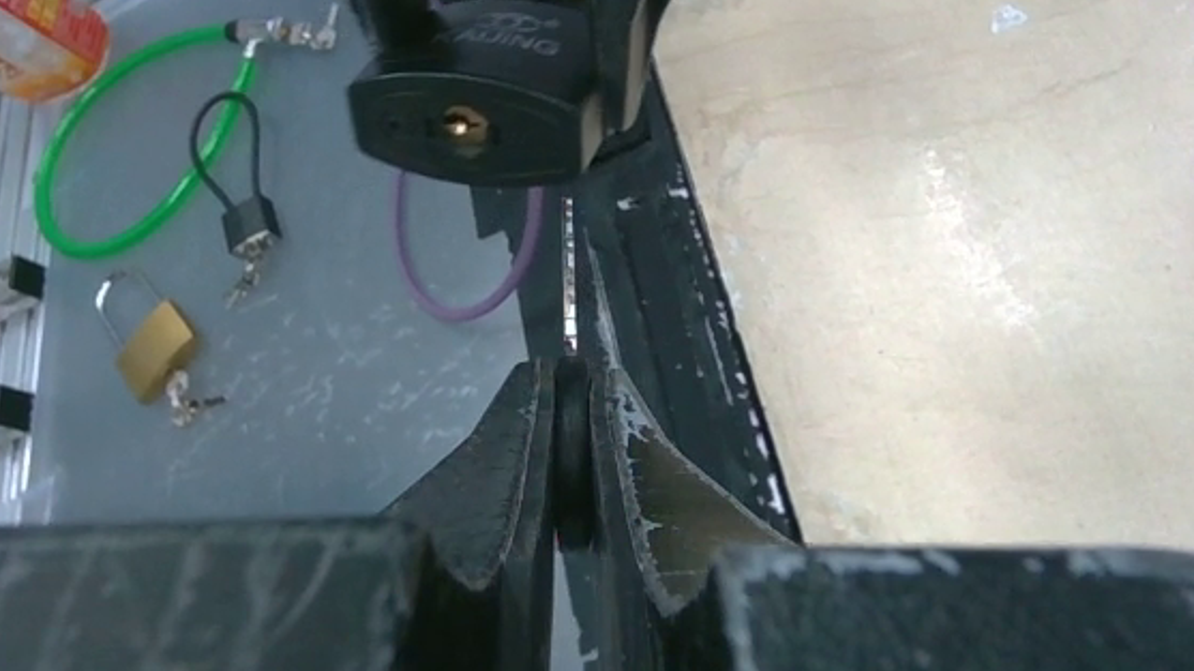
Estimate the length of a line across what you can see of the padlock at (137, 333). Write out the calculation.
Actual size ≈ 5.1 cm
Endpoints: (118, 352), (170, 301)
Size in the image = √((170 - 118)² + (352 - 301)²) = 73 px
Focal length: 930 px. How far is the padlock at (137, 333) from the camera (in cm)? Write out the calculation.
Distance from the camera = focal length × actual size / size in the image = 930 × 5.1 / 73 = 65.0 cm
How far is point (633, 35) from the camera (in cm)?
20.9
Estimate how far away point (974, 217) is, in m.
0.437
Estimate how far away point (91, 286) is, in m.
0.688
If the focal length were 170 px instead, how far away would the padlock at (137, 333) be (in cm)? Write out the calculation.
Distance from the camera = focal length × actual size / size in the image = 170 × 5.1 / 73 = 11.9 cm
